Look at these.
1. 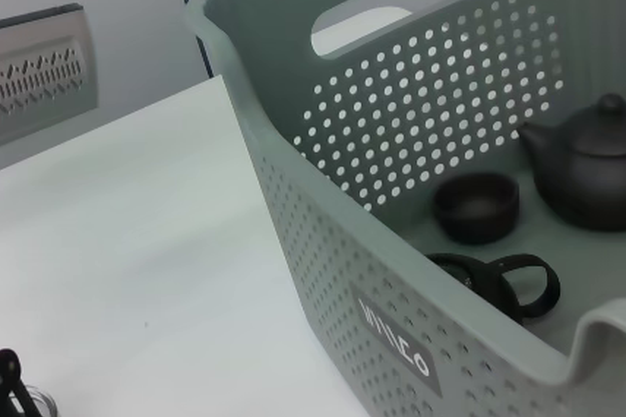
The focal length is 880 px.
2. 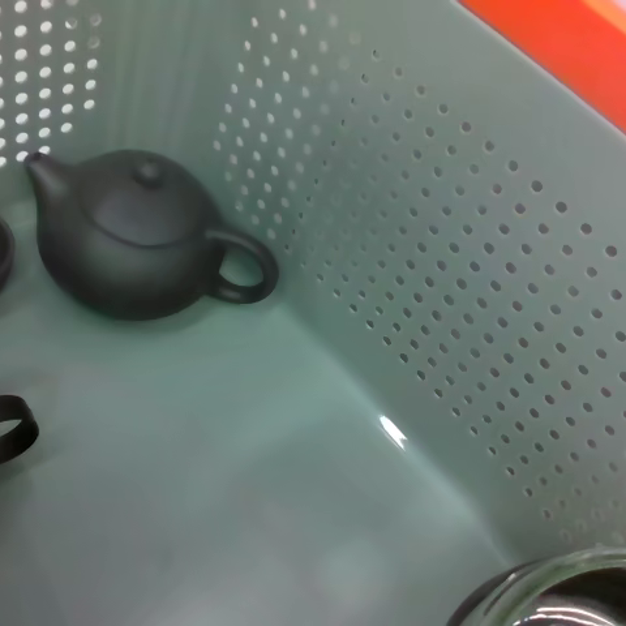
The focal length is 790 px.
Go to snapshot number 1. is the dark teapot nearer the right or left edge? Right
